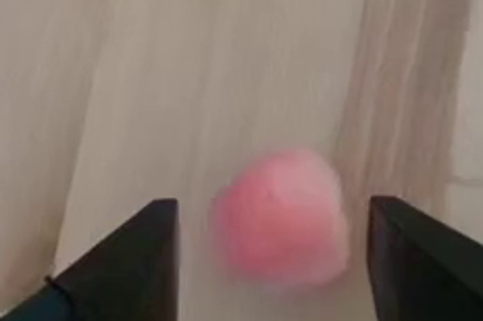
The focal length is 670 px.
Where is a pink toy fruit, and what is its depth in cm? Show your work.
Location: (282, 221)
Opposite edges: (211, 219), (346, 219)
Apparent size = 346 - 211 = 135 px
Real size ≈ 3.1 cm
Depth = focal length * real size / apparent size = 670 * 3.1 / 135 = 15.4 cm
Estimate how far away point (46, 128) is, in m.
0.188
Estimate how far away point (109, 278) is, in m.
0.075
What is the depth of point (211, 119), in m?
0.172
